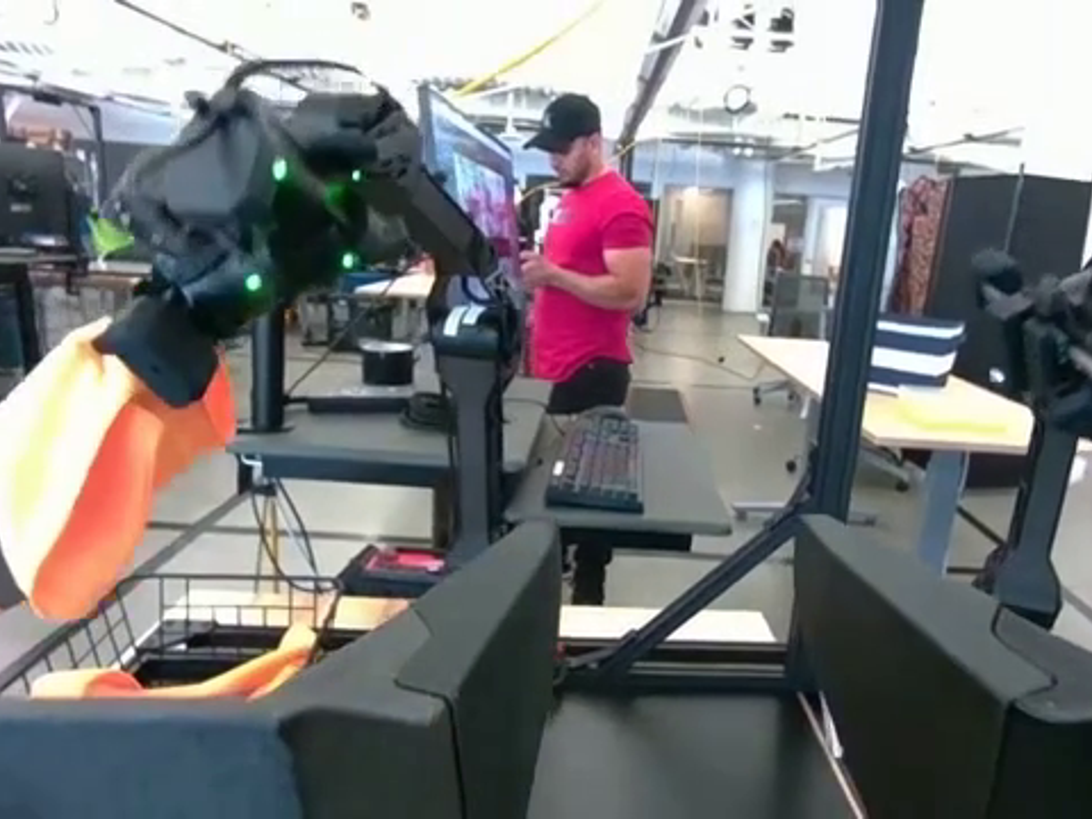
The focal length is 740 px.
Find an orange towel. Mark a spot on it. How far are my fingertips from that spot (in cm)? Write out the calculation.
Where the fingertips would meet: pixel (682, 545), depth ~ 11.0 cm
Orange towel: pixel (85, 444), depth ~ 47.1 cm
Ahead = object depth - fingertip depth = 47.1 - 11.0 = 36.1 cm
Right of the fingertips ~ -35.1 cm
Down from the fingertips ~ -0.1 cm
Distance = sqrt(ahead**2 + right**2 + down**2) = sqrt(36.1**2 + (-35.1)**2 + (-0.1)**2) = 50.4 cm
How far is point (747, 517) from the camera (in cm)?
369.3
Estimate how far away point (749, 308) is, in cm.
548.9
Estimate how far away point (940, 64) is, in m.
4.726
